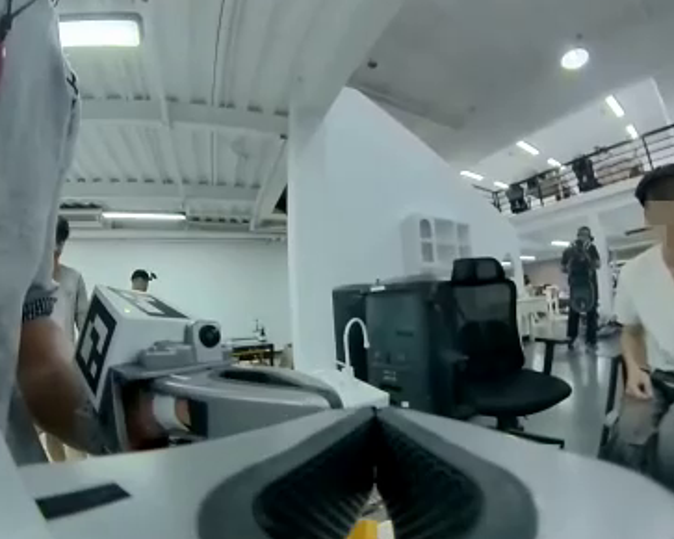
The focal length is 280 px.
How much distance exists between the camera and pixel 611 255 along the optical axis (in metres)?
4.112

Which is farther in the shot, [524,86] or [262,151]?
[524,86]

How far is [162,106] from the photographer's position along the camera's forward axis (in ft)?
5.782

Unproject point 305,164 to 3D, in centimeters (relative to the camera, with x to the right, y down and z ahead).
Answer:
(-23.6, -75.0, 195.8)

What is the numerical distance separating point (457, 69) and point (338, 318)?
548.3 cm

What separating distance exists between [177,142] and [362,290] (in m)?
2.434

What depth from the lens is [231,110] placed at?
218.3cm

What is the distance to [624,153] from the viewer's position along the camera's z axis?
11.480 feet

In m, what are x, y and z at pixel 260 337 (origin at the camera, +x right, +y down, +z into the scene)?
(-0.875, 0.767, 3.151)

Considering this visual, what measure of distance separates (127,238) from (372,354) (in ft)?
13.978

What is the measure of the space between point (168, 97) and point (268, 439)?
272.7 cm

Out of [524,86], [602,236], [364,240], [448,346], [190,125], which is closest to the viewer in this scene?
[448,346]

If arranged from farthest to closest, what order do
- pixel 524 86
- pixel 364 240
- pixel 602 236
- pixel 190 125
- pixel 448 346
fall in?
pixel 524 86 → pixel 602 236 → pixel 364 240 → pixel 190 125 → pixel 448 346

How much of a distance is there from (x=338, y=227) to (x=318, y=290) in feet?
3.524

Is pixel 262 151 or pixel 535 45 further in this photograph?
pixel 535 45

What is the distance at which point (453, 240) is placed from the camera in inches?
130.75

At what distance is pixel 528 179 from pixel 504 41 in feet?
10.595

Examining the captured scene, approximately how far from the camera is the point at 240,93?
2.033 m

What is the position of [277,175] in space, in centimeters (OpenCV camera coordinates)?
(-66.0, -101.7, 299.1)

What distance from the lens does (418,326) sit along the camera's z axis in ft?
5.326

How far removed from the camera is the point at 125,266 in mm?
3943

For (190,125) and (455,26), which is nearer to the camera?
(190,125)

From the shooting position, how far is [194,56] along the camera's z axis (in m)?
1.596
